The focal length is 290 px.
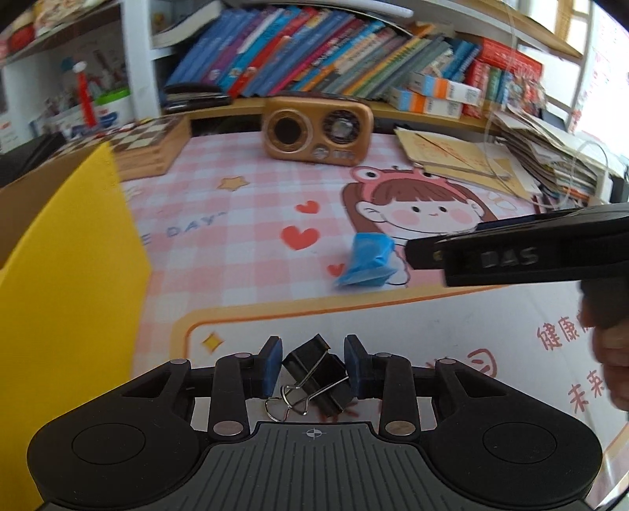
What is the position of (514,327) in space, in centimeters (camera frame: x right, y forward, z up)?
(16.3, 19.9, -4.6)

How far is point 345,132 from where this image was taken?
0.322 metres

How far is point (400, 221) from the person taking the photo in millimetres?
284

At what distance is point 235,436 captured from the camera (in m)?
0.058

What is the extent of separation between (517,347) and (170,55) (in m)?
0.663

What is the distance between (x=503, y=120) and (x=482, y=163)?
14.3cm

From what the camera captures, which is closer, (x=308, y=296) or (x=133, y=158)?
(x=308, y=296)

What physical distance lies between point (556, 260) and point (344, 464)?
8.9 centimetres

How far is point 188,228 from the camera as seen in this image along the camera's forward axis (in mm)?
259

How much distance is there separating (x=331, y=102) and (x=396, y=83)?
27.8 centimetres

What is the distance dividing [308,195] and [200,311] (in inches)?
6.71

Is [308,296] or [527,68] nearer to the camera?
[308,296]

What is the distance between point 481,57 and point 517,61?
0.110m

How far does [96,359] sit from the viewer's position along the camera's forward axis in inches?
4.71

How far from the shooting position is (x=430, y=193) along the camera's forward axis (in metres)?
0.330

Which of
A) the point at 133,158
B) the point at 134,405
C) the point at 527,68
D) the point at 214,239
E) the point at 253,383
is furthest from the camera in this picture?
the point at 527,68

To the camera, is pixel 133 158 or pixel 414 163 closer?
pixel 133 158

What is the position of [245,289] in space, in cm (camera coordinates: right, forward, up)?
(-5.2, 21.4, -1.3)

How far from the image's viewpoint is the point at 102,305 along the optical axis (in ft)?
0.445

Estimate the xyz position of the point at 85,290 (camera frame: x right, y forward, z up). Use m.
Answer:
(-0.120, 0.118, -0.010)

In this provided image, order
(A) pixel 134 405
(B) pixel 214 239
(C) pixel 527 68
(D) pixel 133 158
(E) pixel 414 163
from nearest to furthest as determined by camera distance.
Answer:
(A) pixel 134 405
(B) pixel 214 239
(D) pixel 133 158
(E) pixel 414 163
(C) pixel 527 68

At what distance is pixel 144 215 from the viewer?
274 mm

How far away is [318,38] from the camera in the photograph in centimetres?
40.6
